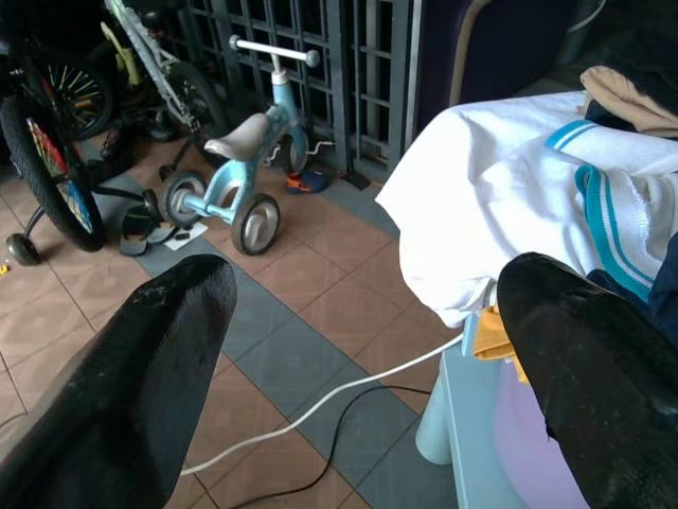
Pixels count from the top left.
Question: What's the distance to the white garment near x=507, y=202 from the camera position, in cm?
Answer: Roughly 31.4 centimeters.

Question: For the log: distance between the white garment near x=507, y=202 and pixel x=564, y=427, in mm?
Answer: Around 257 millimeters, point to point.

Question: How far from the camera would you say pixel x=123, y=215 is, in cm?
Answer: Approximately 136.2 centimeters.

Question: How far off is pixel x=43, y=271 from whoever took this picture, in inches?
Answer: About 48.1 inches.

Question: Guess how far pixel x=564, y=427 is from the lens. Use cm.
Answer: Close to 7.8 centimeters.

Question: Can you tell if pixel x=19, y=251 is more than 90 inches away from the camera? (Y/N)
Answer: N

